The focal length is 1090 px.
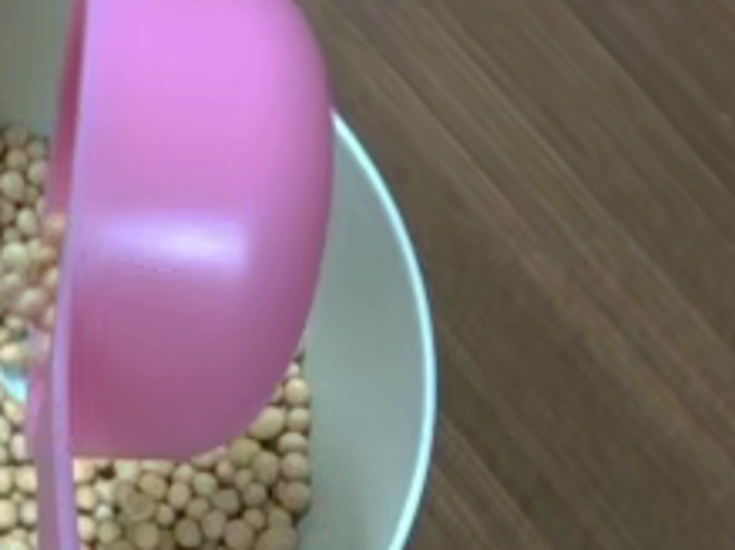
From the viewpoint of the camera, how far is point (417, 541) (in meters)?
0.308

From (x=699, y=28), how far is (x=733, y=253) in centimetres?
8.5

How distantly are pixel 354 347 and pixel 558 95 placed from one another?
0.603ft

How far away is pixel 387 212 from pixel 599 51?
0.204 metres

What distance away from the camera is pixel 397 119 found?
0.364 m

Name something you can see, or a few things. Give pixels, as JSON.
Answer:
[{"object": "pink scoop", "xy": [189, 192]}]

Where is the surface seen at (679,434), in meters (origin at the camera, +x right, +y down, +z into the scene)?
(0.090, 0.049, 0.352)

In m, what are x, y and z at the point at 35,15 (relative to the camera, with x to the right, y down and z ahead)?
(-0.071, -0.056, 0.230)

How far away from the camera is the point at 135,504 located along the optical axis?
0.230 meters

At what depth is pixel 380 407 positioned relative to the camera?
0.221 m

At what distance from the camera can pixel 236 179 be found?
0.123 m

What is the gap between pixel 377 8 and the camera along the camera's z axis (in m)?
0.380

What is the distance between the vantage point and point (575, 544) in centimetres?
32.5

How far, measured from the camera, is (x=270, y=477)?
0.772 ft

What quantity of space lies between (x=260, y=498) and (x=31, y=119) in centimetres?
10.3
